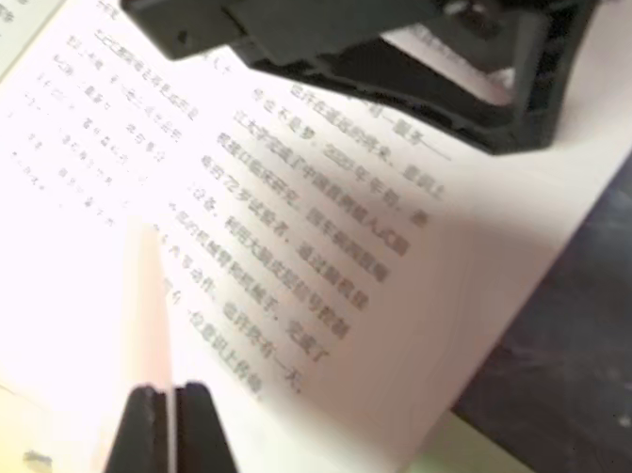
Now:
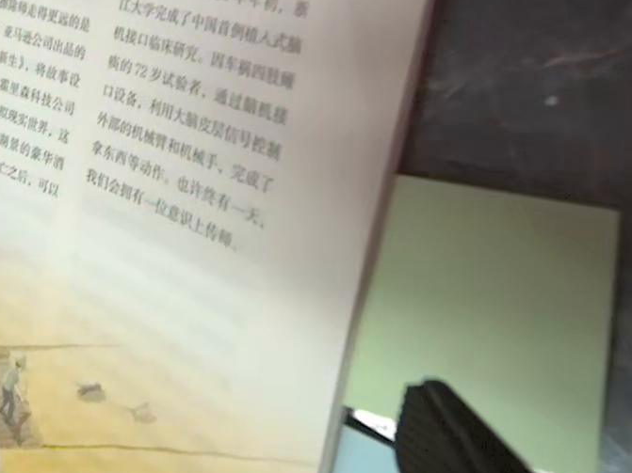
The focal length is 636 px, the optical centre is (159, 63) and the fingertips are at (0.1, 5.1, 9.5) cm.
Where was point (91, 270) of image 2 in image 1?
[96, 341]
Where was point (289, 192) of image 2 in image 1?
[340, 376]
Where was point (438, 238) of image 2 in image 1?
out of view
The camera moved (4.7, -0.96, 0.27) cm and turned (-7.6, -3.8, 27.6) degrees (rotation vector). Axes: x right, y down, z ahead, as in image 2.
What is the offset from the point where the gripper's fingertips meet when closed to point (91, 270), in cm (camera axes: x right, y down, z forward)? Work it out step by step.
Same point in image 1: (96, 341)
Lens distortion: small
Without the rotation = (96, 341) rotated by (7.6, 3.8, -27.6) degrees = (249, 237)
Disparity in x = 249 − 91 = 158 px
Pixels from centre = 249 − 159 = 90 px
Depth = (focal length × move right − pixels from centre × move ahead) ÷ disparity = (636 × 4.7 − 90 × 0.27) ÷ 158 = (2989.2 − 24.3) ÷ 158 = 2964.9 ÷ 158 = 18.8 cm
Right of the camera ≈ -2.0 cm
Down from the camera ≈ 5.7 cm
Offset = (right, down, depth) − fingertips = (-2.0, 5.7, 18.8) − (0.1, 5.1, 9.5) = (-2.1, 0.6, 9.3) cm
Between the fingers? no
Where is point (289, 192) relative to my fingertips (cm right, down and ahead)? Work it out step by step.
Same point in image 1: (340, 376)
Lens distortion: small
Without the rotation = (340, 376) rotated by (7.6, 3.8, -27.6) degrees = (480, 163)
Disparity in x = 480 − 289 = 191 px
Pixels from centre = 480 − 159 = 321 px
Depth = (focal length × move right − pixels from centre × move ahead) ÷ disparity = (636 × 4.7 − 321 × 0.27) ÷ 191 = (2989.2 − 86.67) ÷ 191 = 2902.53 ÷ 191 = 15.2 cm
Right of the camera ≈ 3.1 cm
Down from the camera ≈ 2.9 cm
Offset = (right, down, depth) − fingertips = (3.1, 2.9, 15.2) − (0.1, 5.1, 9.5) = (3.0, -2.2, 5.7) cm
Between the fingers? no
